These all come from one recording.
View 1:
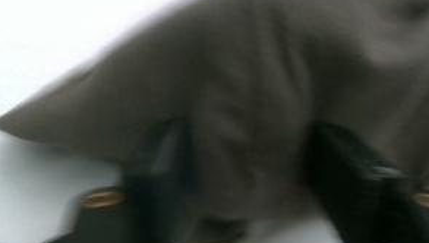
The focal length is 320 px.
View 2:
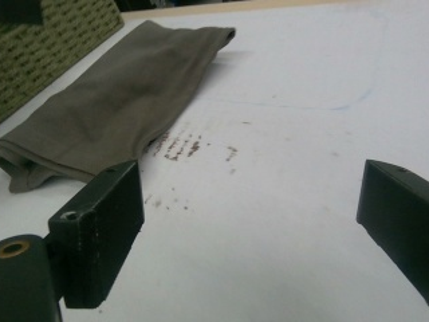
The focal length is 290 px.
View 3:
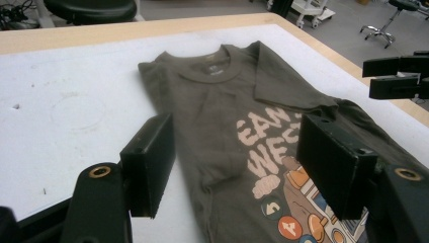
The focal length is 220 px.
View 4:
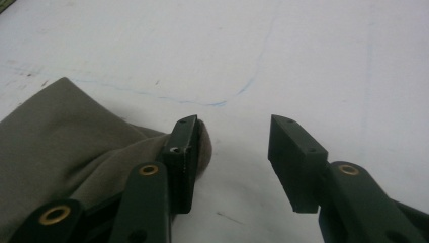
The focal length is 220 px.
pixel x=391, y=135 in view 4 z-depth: 12cm
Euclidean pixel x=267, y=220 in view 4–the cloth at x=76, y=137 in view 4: 12cm
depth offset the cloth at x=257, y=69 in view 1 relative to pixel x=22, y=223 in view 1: -2cm
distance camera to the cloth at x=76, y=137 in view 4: 13cm
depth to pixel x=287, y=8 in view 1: 9cm
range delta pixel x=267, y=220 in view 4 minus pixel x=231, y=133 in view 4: -3cm
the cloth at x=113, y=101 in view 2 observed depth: 27cm
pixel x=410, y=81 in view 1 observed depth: 9cm
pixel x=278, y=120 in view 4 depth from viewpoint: 9cm
